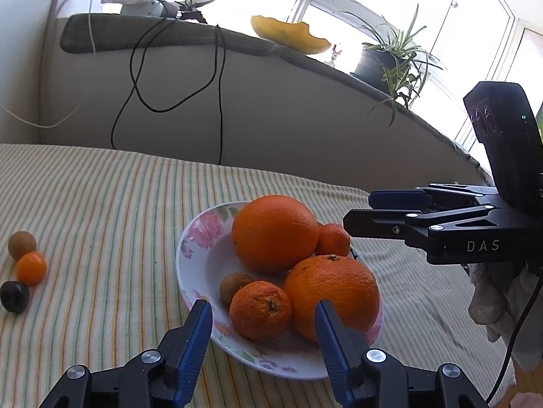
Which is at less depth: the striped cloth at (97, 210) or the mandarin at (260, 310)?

The mandarin.

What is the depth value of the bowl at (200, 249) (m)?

0.200 metres.

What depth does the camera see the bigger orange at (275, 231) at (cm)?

19.5 centimetres.

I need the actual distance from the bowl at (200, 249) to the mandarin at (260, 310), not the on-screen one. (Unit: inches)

3.0 inches.

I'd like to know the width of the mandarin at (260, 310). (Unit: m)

0.039 metres.

